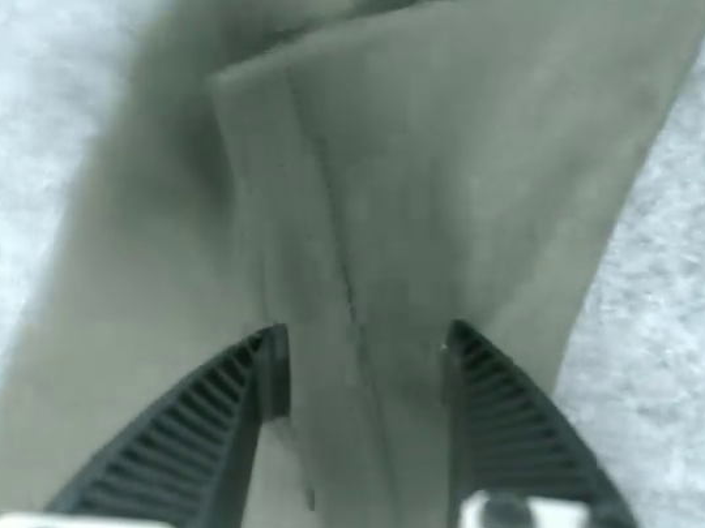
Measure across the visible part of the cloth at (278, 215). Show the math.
Physical size ≈ 13.3 cm
Edge pixels: (104, 140), (564, 340)
Apparent size = √((564 − 104)² + (340 − 140)²) = 502 px
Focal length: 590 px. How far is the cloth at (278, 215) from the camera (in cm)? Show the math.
Distance from the camera = focal length × physical size ÷ apparent size = 590 × 13.3 ÷ 502 = 15.6 cm
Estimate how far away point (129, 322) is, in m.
0.173
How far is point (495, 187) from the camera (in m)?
0.128
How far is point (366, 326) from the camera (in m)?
0.138
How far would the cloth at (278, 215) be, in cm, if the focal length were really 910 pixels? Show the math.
Distance from the camera = focal length × physical size ÷ apparent size = 910 × 13.3 ÷ 502 = 24.1 cm
